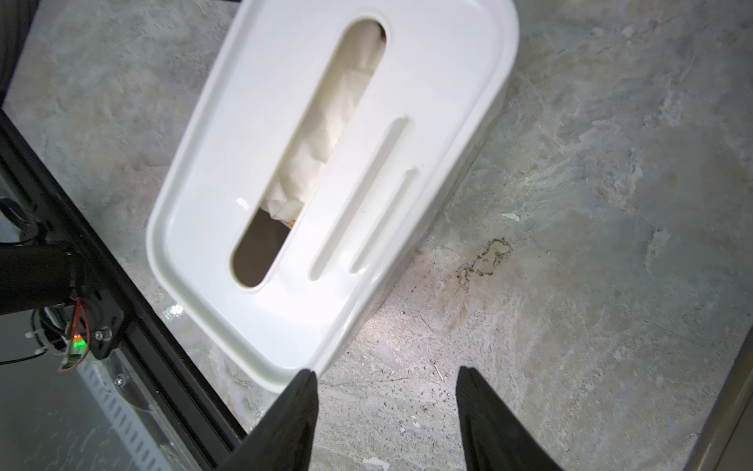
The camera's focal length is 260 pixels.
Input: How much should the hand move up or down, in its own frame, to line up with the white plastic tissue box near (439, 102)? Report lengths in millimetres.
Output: up by 84 millimetres
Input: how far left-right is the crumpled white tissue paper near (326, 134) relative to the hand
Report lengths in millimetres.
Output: left by 27 millimetres
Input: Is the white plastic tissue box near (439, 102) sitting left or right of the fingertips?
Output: right
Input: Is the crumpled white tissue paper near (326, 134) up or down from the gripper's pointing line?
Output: up
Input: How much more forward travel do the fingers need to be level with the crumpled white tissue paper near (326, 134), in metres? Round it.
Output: roughly 0.07 metres
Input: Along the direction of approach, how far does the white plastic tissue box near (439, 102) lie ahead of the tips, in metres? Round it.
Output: roughly 0.05 metres
